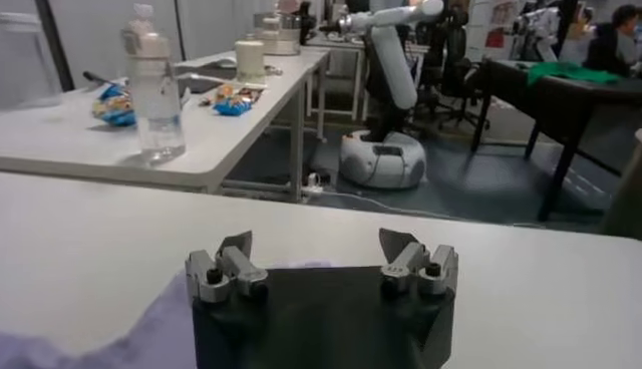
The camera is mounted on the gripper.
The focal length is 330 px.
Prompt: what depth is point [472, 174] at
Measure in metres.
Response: 2.51m.

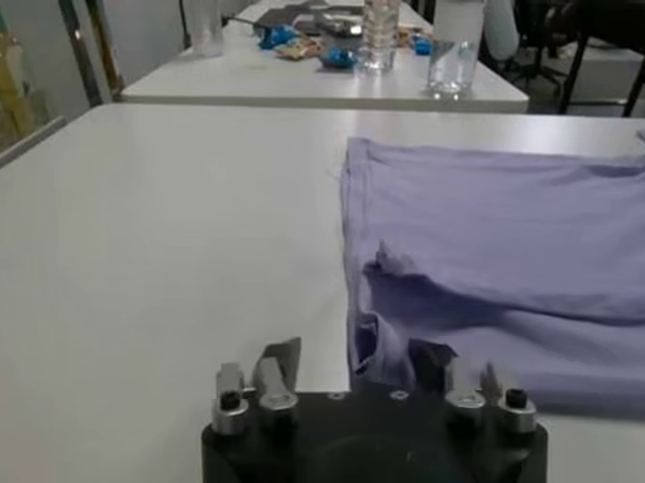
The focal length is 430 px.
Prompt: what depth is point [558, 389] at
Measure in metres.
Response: 0.20m.

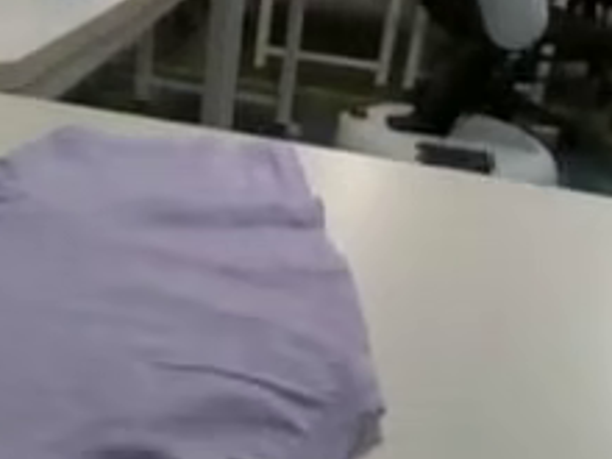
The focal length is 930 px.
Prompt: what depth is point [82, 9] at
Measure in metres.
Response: 0.87m.

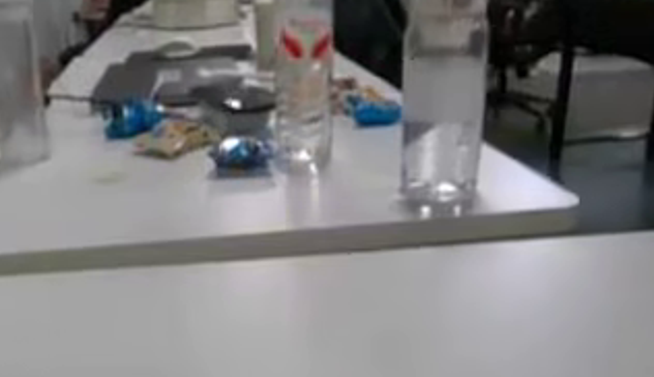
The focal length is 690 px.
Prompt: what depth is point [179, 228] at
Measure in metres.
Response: 0.57m.

